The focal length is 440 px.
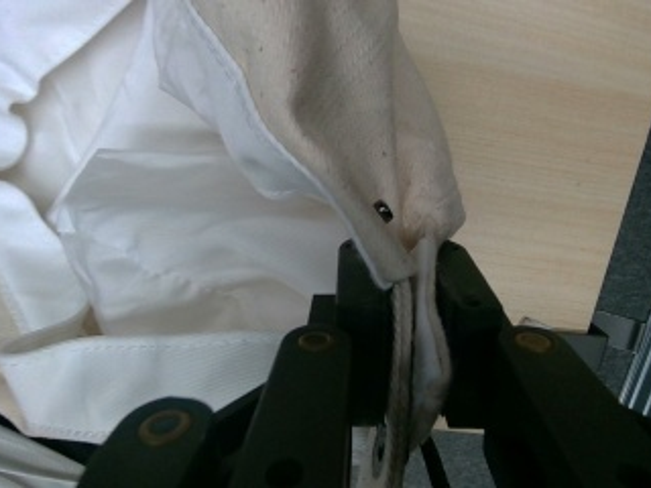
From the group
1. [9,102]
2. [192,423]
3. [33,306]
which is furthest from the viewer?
[33,306]

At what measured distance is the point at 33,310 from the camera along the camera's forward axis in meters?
0.215

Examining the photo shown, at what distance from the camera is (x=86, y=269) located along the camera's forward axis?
20.5 centimetres

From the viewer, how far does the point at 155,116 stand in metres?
0.189

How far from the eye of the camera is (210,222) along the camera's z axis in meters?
0.203

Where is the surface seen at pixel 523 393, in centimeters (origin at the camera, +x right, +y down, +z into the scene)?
(2.8, 2.1, 6.0)

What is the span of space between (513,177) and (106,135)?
181mm

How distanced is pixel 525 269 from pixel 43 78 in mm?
232

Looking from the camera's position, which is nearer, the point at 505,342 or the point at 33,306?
the point at 505,342

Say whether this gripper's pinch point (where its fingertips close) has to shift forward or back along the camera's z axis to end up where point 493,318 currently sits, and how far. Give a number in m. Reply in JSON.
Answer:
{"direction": "back", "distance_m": 0.037}

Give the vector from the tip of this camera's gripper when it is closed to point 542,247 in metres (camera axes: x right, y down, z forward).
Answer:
(0.090, -0.005, 0.101)

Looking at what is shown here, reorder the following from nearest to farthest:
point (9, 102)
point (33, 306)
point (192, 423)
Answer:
1. point (192, 423)
2. point (9, 102)
3. point (33, 306)

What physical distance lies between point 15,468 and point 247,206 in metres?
0.179

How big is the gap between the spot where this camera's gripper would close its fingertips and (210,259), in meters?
0.120

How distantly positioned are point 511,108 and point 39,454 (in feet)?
0.947

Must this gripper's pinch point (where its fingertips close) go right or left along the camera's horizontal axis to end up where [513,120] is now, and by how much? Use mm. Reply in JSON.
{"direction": "right", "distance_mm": 69}

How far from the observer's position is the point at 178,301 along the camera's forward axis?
210mm

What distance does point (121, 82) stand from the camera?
188mm

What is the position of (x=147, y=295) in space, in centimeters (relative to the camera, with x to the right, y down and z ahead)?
(-8.0, 2.4, 20.7)

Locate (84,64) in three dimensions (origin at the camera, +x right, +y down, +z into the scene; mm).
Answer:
(-99, -74, 189)

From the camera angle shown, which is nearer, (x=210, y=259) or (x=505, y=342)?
(x=505, y=342)

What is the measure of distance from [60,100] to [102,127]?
2.2cm

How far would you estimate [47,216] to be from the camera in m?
0.204

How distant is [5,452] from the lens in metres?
0.234

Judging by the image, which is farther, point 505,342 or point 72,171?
point 72,171

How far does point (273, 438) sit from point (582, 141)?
0.205 m

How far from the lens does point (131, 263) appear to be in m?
0.206
